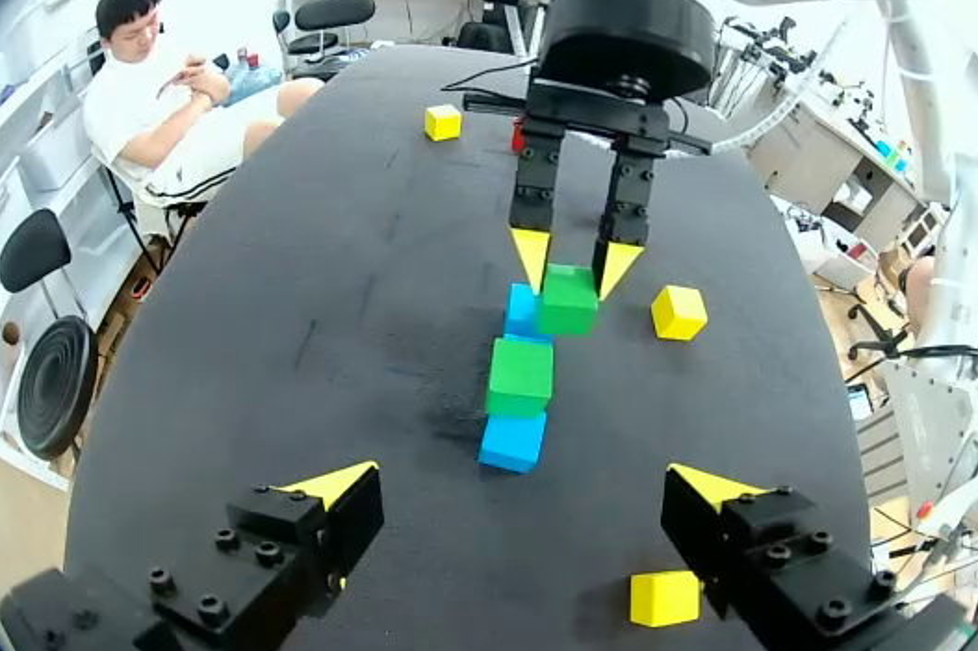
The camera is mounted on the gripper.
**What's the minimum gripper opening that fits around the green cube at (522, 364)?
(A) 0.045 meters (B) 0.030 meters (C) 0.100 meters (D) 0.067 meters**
(B)

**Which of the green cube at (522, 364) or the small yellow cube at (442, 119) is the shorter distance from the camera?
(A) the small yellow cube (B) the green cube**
(B)

